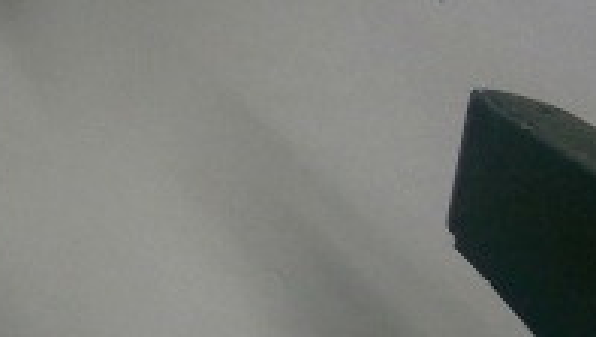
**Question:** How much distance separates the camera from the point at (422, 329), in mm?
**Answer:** 150 mm

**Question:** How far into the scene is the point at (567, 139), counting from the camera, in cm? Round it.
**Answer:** 9 cm

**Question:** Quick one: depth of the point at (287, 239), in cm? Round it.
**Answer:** 16 cm

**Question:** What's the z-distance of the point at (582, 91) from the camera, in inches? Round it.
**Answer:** 7 in

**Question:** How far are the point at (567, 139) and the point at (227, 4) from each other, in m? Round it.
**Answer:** 0.13 m

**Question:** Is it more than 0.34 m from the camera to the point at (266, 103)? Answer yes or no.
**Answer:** No

